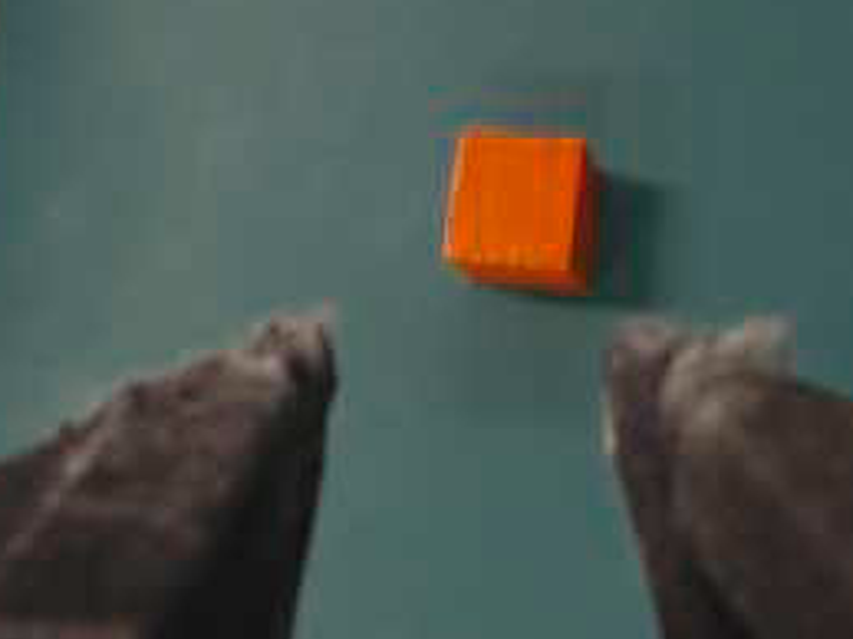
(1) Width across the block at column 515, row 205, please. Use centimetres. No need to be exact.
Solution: 3 centimetres or so.
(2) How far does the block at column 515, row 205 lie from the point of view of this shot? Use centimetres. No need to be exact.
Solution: Depth: 40 centimetres.
